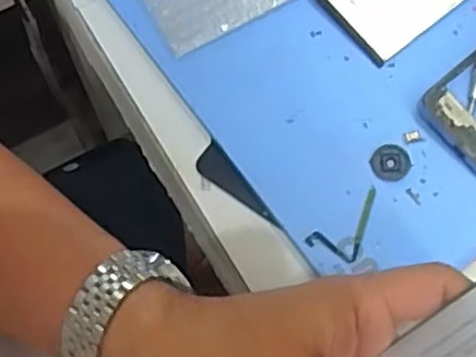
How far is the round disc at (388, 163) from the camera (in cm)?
39.6
